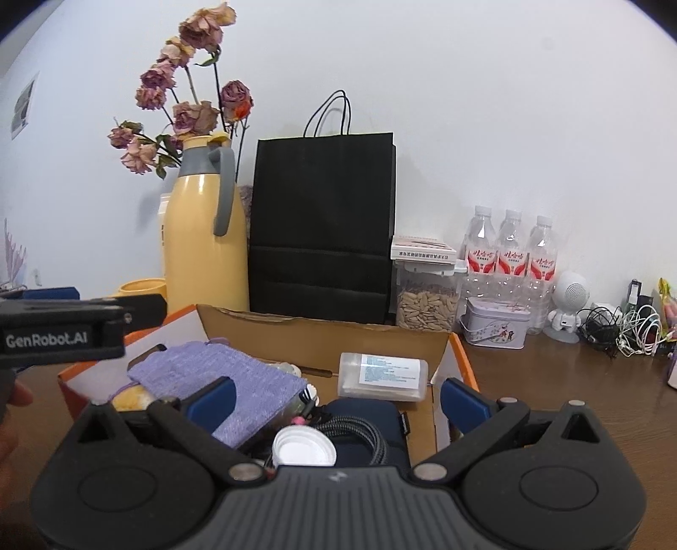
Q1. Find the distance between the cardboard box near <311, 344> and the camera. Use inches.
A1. Approx. 14.6 in.

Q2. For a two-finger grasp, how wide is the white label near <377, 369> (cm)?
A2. Approx. 2.8 cm.

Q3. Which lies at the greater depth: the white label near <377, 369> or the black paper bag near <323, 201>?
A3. The black paper bag.

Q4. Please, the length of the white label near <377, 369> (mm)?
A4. Approx. 56 mm.

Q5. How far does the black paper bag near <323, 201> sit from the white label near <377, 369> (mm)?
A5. Approx. 327 mm.

